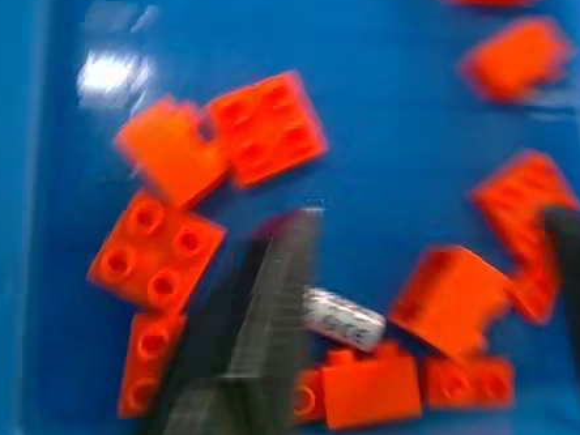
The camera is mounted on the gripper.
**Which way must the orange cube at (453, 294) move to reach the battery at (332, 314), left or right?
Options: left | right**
left

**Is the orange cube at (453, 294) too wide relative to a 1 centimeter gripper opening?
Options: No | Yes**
Yes

